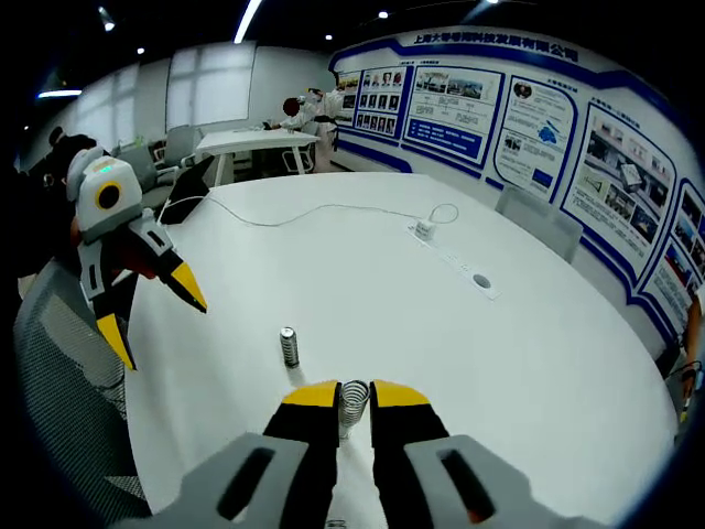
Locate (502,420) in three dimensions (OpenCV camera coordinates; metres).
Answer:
(0.173, 0.175, 0.193)

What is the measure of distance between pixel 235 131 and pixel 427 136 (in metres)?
2.650

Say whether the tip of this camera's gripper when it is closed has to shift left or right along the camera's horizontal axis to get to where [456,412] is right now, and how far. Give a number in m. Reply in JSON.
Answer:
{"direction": "right", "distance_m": 0.106}

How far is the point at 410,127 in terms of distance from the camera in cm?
238.2

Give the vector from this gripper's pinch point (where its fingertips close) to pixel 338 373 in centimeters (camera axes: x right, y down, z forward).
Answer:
(-2.3, 4.6, 10.8)

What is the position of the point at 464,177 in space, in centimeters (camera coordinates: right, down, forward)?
(109.0, -95.8, 204.4)

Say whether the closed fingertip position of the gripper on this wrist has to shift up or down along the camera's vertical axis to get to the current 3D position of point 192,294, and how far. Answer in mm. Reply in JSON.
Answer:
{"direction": "up", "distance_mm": 43}

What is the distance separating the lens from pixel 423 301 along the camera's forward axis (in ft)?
1.126

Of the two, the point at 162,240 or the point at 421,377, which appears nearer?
the point at 162,240

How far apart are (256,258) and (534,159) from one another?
213.1 centimetres

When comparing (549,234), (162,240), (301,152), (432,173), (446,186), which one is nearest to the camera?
(162,240)

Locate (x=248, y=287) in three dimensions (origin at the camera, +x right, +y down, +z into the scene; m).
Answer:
(-0.158, 0.021, 0.314)

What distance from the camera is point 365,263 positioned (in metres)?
0.398

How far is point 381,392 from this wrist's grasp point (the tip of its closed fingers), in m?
0.035

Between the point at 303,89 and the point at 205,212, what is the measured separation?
4.636m

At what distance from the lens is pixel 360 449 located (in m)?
0.169

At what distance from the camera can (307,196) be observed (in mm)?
612

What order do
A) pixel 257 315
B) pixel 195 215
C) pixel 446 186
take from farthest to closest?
pixel 446 186 → pixel 195 215 → pixel 257 315

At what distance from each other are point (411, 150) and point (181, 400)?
2.976 m

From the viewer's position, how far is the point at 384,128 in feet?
8.996

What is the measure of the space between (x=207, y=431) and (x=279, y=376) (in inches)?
4.01

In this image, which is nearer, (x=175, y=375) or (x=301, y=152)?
(x=175, y=375)

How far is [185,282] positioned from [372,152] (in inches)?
137.20

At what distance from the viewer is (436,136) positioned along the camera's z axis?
213.1 cm

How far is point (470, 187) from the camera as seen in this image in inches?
79.63

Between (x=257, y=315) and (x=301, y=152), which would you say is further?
(x=301, y=152)

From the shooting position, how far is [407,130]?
244.9 centimetres
